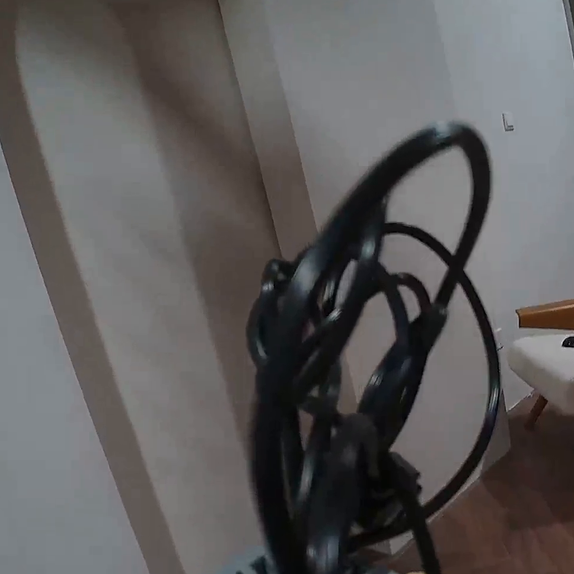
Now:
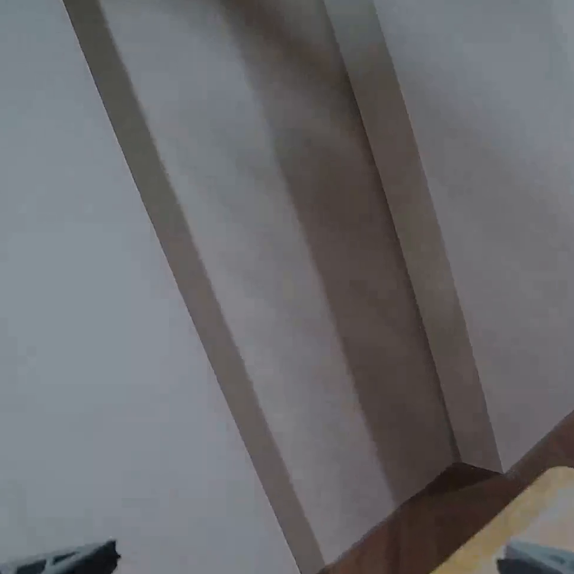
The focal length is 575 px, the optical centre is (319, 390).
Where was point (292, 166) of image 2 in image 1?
[198, 248]
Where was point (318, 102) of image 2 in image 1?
[228, 189]
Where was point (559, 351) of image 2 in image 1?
[448, 437]
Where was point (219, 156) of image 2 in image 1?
[126, 233]
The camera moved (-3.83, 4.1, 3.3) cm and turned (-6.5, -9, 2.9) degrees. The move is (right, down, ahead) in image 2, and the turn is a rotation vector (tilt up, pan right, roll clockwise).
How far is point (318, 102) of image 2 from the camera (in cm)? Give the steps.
In image 1: (228, 189)
Lens distortion: too large to triangulate
Depth ≈ 157.3 cm
